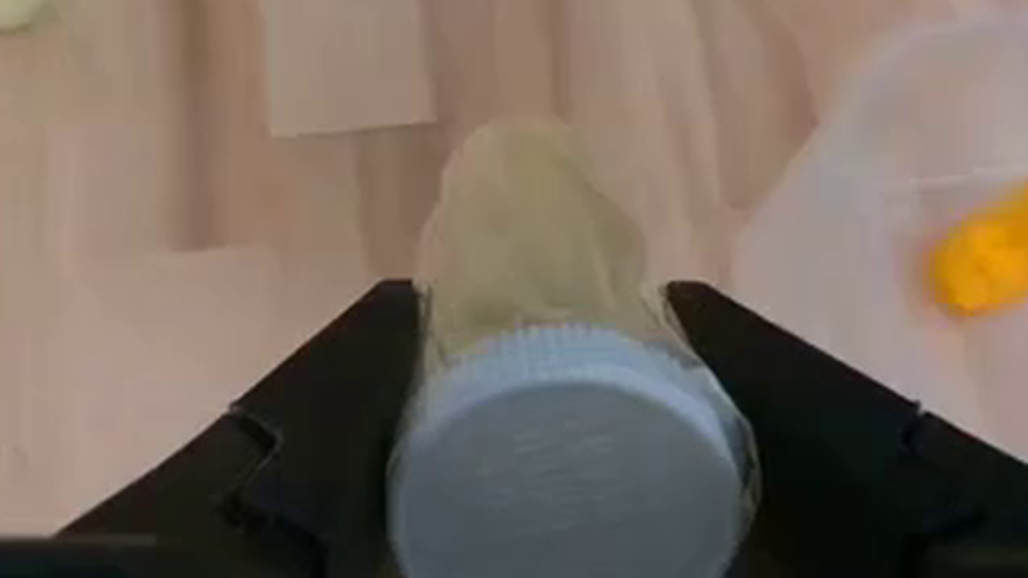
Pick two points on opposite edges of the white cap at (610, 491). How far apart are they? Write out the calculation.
True span: about 2.4 cm
Edges: (391, 491), (745, 491)
Span in the image = 745 - 391 = 354 px
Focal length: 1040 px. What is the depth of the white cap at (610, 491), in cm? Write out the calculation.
Depth = focal length * true span / span in the image = 1040 * 2.4 / 354 = 7.1 cm
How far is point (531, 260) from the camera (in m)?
0.10
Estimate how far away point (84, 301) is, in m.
0.23
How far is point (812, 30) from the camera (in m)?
0.27
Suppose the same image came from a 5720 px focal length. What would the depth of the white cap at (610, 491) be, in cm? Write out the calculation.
Depth = focal length * true span / span in the image = 5720 * 2.4 / 354 = 38.8 cm
